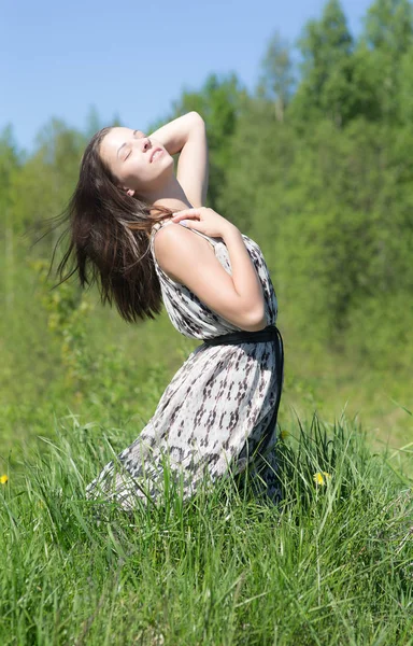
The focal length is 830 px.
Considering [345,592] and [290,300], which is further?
[290,300]

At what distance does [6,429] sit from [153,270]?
13.4 feet

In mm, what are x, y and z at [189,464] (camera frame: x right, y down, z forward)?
(-53, 448, 2615)

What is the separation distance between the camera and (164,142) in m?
3.22

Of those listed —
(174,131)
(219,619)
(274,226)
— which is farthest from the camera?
(274,226)

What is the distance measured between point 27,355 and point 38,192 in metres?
20.9

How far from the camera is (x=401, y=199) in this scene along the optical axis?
20094 mm

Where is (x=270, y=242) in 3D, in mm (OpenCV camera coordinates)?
(1874, -2346, 24188)

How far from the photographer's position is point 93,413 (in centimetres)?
580

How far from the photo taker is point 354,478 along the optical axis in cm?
286

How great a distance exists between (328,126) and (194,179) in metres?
18.7

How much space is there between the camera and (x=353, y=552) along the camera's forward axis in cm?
255

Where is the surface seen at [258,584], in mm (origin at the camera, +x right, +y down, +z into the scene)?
(144, 719, 2277)

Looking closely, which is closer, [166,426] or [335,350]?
[166,426]

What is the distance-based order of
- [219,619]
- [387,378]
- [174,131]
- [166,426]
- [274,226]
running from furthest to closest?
[274,226] → [387,378] → [174,131] → [166,426] → [219,619]

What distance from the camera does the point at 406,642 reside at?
7.67 ft

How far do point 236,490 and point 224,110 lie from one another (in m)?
35.0

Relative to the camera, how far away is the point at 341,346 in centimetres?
1984

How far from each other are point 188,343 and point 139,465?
9.82 ft

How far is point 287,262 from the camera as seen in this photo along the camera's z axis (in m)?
20.4

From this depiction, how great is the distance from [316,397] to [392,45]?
21591 mm

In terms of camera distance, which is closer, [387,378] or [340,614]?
[340,614]

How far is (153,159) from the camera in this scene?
2.75m
